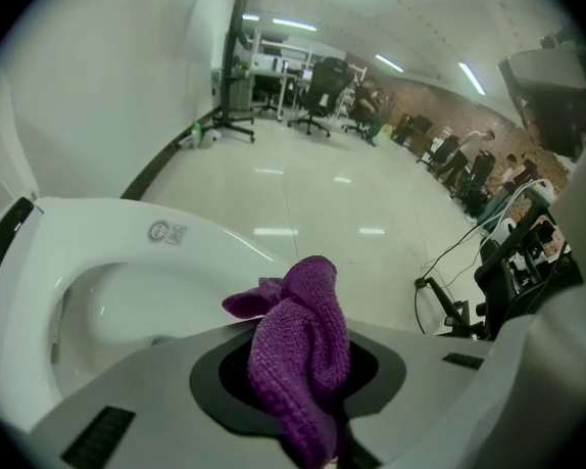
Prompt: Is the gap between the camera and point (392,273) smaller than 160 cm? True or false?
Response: true

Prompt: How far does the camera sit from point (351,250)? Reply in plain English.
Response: Maybe 79 cm.

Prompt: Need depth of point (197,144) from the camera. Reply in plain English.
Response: Estimated at 121 cm.

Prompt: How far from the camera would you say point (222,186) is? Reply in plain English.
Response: Maybe 93 cm.

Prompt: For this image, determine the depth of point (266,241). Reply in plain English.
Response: Somewhere near 73 cm.

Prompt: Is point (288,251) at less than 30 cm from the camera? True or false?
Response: false

